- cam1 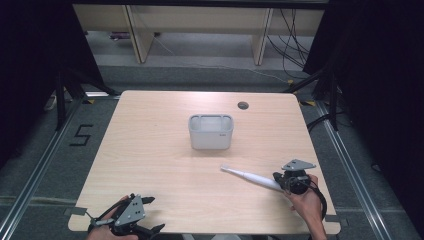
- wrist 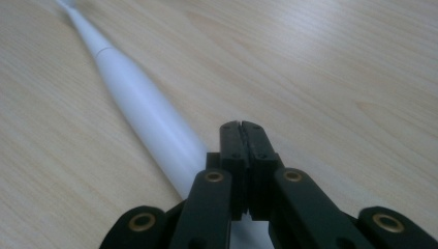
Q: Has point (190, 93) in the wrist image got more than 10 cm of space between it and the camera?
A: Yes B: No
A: A
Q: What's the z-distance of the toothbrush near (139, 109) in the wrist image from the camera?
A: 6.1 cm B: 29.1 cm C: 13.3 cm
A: C
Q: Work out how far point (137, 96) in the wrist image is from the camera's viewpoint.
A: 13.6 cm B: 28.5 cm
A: A
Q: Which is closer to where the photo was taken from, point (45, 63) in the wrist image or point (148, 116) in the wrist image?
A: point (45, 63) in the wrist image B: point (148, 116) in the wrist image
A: B
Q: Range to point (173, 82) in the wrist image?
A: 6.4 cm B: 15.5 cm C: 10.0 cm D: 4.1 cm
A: B
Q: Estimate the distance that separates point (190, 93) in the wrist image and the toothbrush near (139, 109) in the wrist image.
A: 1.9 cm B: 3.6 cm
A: B
